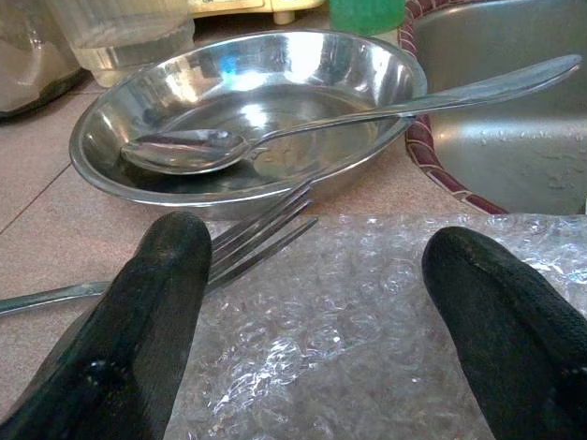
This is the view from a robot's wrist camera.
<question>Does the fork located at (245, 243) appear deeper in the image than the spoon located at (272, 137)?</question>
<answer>no</answer>
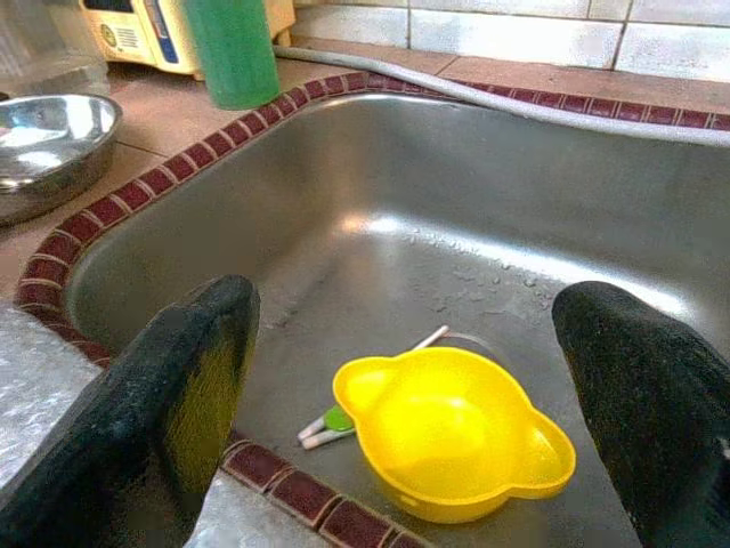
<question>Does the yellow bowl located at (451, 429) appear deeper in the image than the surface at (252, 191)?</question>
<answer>no</answer>
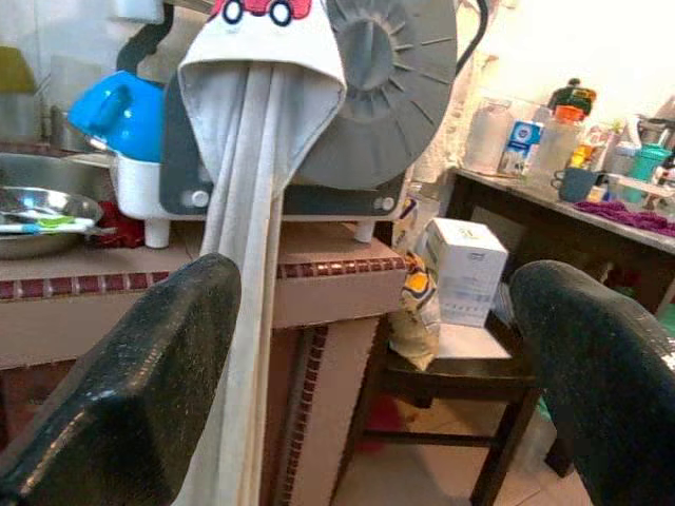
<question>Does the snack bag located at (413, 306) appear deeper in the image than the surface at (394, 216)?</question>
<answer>yes</answer>
